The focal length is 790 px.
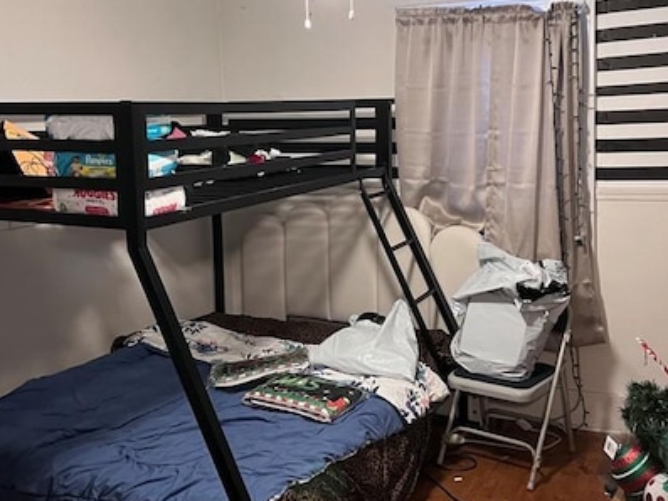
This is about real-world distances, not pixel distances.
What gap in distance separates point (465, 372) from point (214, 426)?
143cm

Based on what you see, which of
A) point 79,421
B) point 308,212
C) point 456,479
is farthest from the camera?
point 308,212

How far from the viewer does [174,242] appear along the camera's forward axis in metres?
4.07

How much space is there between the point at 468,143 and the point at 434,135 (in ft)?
0.56

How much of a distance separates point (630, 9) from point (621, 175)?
2.34 ft

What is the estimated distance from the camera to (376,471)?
2703 millimetres

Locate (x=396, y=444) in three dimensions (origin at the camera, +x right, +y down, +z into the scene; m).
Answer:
(0.22, 0.70, 2.88)

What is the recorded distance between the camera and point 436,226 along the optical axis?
3.82m

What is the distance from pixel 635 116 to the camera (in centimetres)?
343

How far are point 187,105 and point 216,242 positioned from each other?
6.59 ft

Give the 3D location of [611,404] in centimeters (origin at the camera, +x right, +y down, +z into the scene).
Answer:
(128, 71, 368)

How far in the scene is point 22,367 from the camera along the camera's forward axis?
3.28m

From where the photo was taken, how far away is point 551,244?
3489 millimetres

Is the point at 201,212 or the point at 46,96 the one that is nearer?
the point at 201,212

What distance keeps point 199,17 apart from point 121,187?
2.29 m

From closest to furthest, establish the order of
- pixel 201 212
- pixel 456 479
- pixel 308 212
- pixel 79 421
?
pixel 201 212 → pixel 79 421 → pixel 456 479 → pixel 308 212

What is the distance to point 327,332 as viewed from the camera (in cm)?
380

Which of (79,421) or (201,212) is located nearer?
(201,212)

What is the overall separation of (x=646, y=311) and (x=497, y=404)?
819 millimetres

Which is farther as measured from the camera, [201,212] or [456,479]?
[456,479]

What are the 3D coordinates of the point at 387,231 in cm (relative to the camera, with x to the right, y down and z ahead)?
(27, -10, 392)

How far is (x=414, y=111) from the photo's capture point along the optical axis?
12.2ft

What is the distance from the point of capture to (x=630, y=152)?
3463 mm
